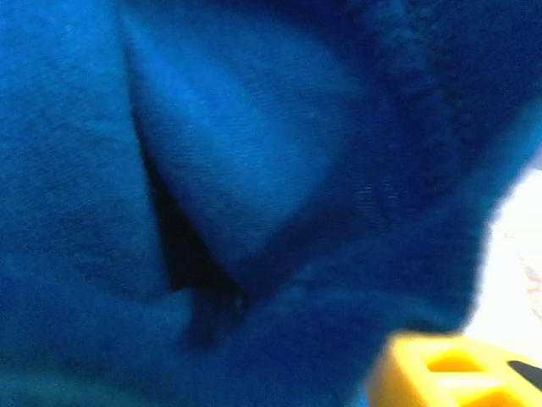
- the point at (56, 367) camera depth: 6cm
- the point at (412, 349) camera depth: 7cm
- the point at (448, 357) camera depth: 7cm
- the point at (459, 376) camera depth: 6cm
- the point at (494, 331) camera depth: 20cm
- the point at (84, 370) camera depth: 6cm
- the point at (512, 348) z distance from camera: 19cm
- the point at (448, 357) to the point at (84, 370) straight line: 7cm
